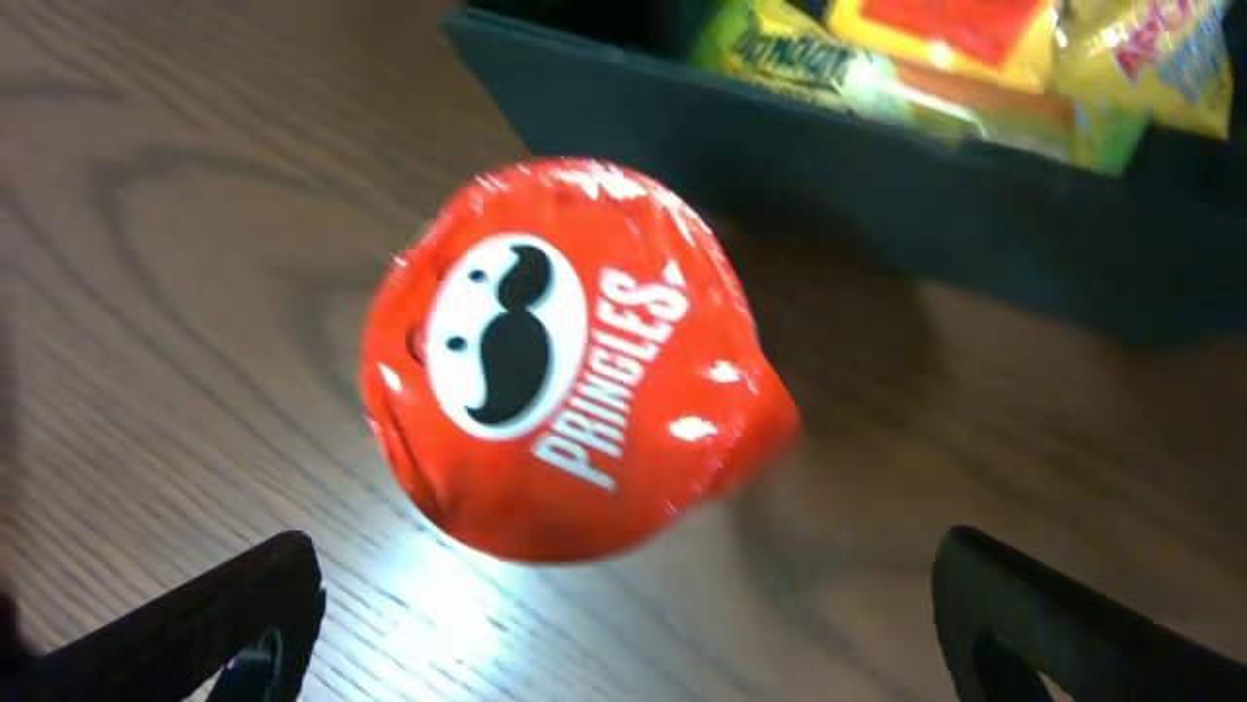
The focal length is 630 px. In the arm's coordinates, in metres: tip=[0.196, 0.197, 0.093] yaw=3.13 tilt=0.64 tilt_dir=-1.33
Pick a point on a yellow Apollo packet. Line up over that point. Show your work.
Yellow Apollo packet: at (1140, 47)
Where the gripper would land: (625, 572)
Error right in the picture ≈ 0.129 m
Error up in the picture ≈ 0.129 m
Picture right, in the arm's axes = (cos(yaw), sin(yaw)) = (cos(3.13), sin(3.13)) = (-1.000, 0.012)
Picture up, in the arm's axes = (-sin(yaw), cos(yaw)) = (-0.012, -1.000)
Move = error right × picture right + error up × picture up = 0.129 × (-1.000, 0.012) + 0.129 × (-0.012, -1.000) = (-0.131, -0.127) m
Target = tip + move = (0.196, 0.197) + (-0.131, -0.127) = (0.065, 0.070) m
Distance to move = √((-0.131)² + (-0.127)²) = 0.182 m
Lined up to begin with (within 0.02 m)? 0.182 ≥ 0.02, so no
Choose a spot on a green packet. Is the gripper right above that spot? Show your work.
Green packet: at (764, 45)
Where the gripper would land: (625, 572)
Error right in the picture ≈ 0.030 m
Error up in the picture ≈ 0.143 m
Picture right, in the arm's axes = (cos(yaw), sin(yaw)) = (cos(3.13), sin(3.13)) = (-1.000, 0.012)
Picture up, in the arm's axes = (-sin(yaw), cos(yaw)) = (-0.012, -1.000)
Move = error right × picture right + error up × picture up = 0.030 × (-1.000, 0.012) + 0.143 × (-0.012, -1.000) = (-0.032, -0.143) m
Target = tip + move = (0.196, 0.197) + (-0.032, -0.143) = (0.164, 0.054) m
Distance to move = √((-0.032)² + (-0.143)²) = 0.147 m
Lined up (within 0.02 m)? 0.147 ≥ 0.02, so no
